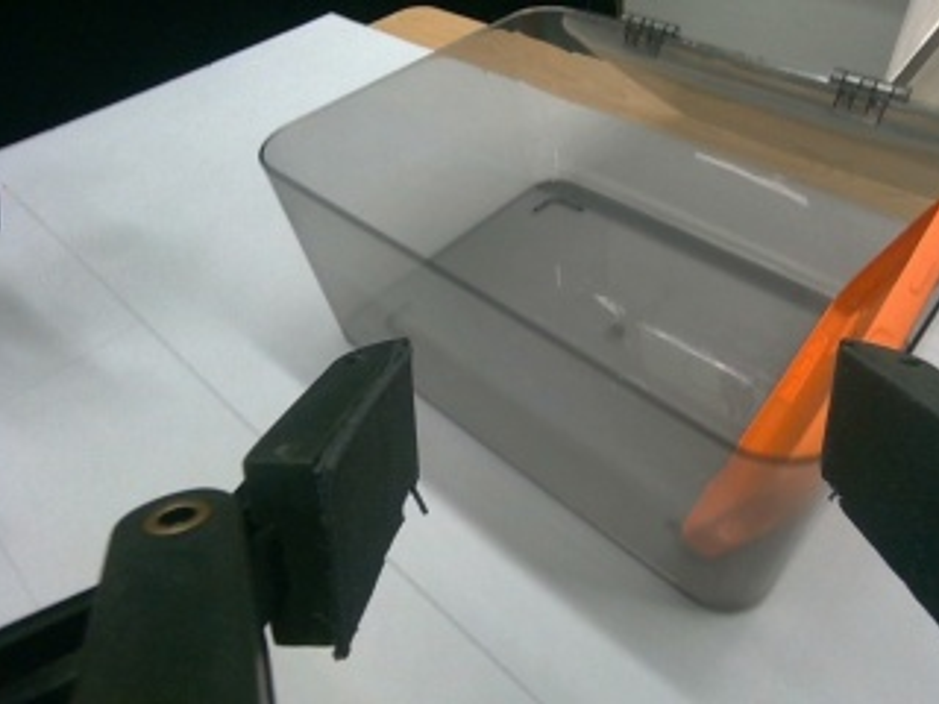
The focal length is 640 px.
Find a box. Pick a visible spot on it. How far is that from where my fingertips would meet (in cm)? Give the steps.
Where the fingertips would meet: pixel (612, 388), depth ≈ 11.2 cm
Box: pixel (597, 203), depth ≈ 36.3 cm
Forward = object depth - fingertip depth = 36.3 - 11.2 = 25.1 cm
Right of the fingertips ≈ 1.1 cm
Down from the fingertips ≈ -9.0 cm
Straight-line distance = √(forward² + right² + down²) = √(25.1² + 1.1² + (-9.0)²) = 26.7 cm
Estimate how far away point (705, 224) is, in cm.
34.6
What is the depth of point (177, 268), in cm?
34.8
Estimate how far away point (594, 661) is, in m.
0.207
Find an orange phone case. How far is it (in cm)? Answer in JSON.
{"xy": [758, 491], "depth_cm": 14.7}
